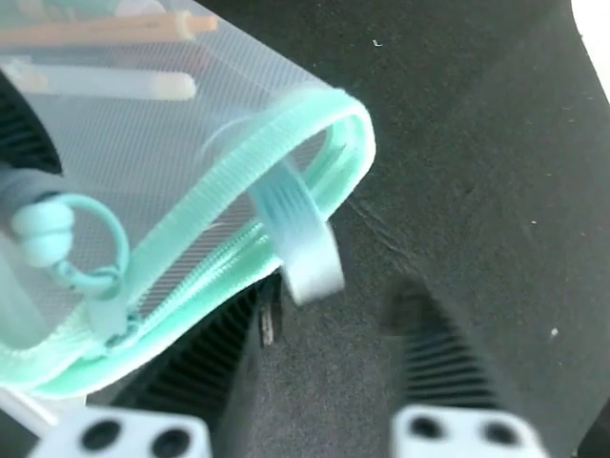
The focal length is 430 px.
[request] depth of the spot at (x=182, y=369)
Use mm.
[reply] about 96 mm
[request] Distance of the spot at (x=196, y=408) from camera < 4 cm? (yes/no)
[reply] no
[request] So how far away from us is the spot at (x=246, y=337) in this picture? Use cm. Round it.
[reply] about 11 cm
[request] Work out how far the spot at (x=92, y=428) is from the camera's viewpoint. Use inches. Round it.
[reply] about 3 in
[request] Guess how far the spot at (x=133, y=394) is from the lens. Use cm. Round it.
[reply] about 9 cm
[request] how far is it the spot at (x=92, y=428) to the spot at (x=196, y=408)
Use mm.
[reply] about 20 mm
